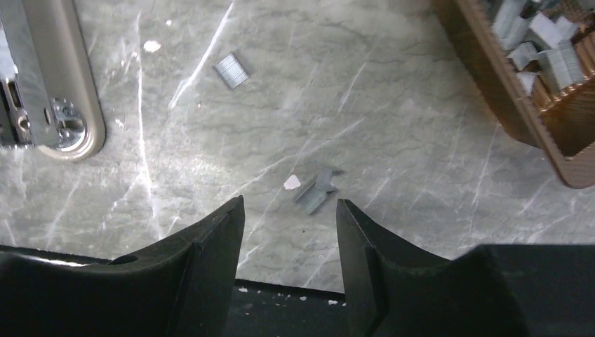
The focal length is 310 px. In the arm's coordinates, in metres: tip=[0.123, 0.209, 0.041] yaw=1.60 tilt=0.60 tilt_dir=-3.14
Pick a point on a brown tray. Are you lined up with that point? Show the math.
Brown tray: at (556, 128)
Spot straight below the gripper: (292, 181)
Offset right in the picture ≈ 0.140 m
Offset up in the picture ≈ 0.035 m
Picture right, in the arm's axes = (cos(yaw), sin(yaw)) = (cos(1.60), sin(1.60)) = (-0.029, 1.000)
Picture up, in the arm's axes = (-sin(yaw), cos(yaw)) = (-1.000, -0.029)
Move = offset right × picture right + offset up × picture up = 0.140 × (-0.029, 1.000) + 0.035 × (-1.000, -0.029) = (-0.039, 0.139) m
Goal = tip + move = (0.123, 0.209) + (-0.039, 0.139) = (0.084, 0.348) m
Length of the move = √((-0.039)² + 0.139²) = 0.144 m
Lined up (within 0.02 m)? 0.144 ≥ 0.02, so no
